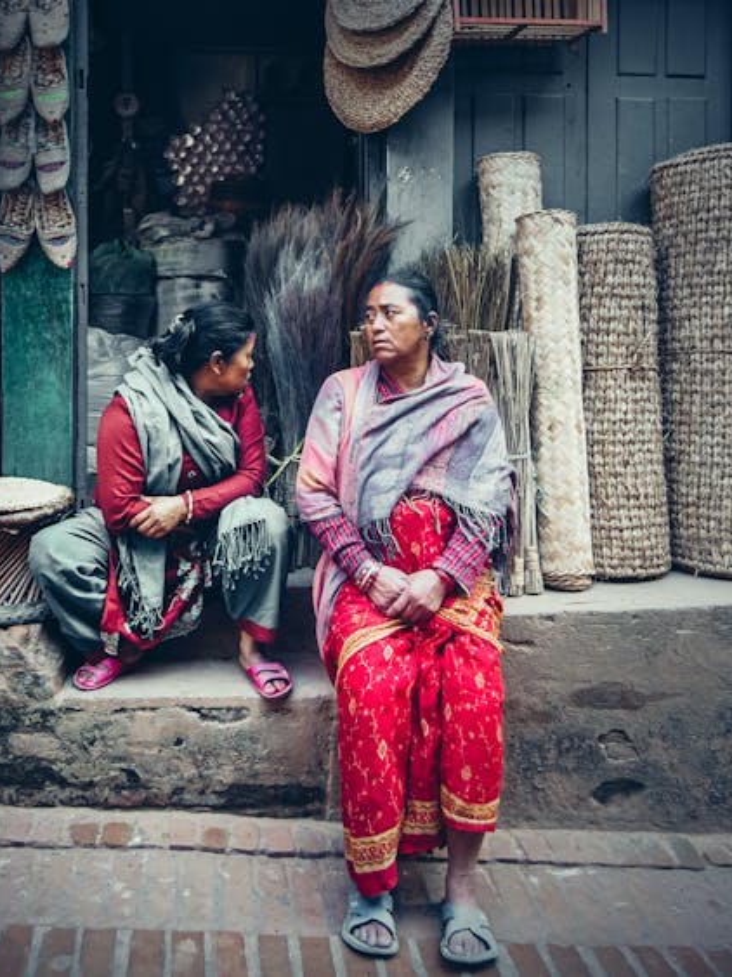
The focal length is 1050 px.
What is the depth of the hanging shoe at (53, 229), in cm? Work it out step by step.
Edges: (56, 191), (63, 269)
Real size across the view ≈ 29.4 cm
Apparent size = √((63 - 56)² + (269 - 191)²) = 78 px
Distance = focal length × real size / apparent size = 1050 × 29.4 / 78 = 395.8 cm
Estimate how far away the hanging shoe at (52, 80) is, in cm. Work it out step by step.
Edges: (50, 48), (50, 121)
Real size across the view ≈ 27.3 cm
Apparent size = 121 - 48 = 73 px
Distance = focal length × real size / apparent size = 1050 × 27.3 / 73 = 392.7 cm
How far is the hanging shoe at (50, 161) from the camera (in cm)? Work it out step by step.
Edges: (52, 122), (52, 193)
Real size across the view ≈ 26.8 cm
Apparent size = 193 - 122 = 71 px
Distance = focal length × real size / apparent size = 1050 × 26.8 / 71 = 396.3 cm
